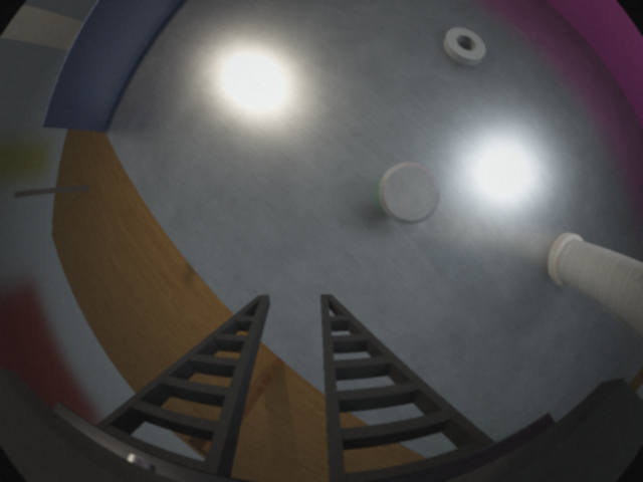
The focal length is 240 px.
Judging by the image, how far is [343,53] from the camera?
0.939 ft

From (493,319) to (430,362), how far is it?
128 millimetres

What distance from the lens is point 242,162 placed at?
14.08 inches

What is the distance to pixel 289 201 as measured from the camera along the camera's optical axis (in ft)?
1.146

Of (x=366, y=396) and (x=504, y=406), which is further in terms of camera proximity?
(x=504, y=406)

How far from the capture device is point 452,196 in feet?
0.951

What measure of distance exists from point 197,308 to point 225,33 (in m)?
1.689

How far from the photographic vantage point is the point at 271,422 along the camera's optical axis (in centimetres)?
161.0

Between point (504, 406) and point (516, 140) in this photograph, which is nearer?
point (516, 140)

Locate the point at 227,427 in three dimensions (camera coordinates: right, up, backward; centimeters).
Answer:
(-2.1, -4.1, -3.8)

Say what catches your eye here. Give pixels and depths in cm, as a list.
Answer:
- can (409,193): 18.2 cm

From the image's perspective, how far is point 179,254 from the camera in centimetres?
149.1

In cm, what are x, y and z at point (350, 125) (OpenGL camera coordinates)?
(4.1, 16.5, -30.7)

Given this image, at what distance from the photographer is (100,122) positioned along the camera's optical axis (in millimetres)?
435

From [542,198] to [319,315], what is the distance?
0.409m

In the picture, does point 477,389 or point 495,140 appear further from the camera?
point 477,389

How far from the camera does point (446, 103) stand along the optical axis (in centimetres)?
26.6

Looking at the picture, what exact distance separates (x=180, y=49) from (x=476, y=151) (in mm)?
638
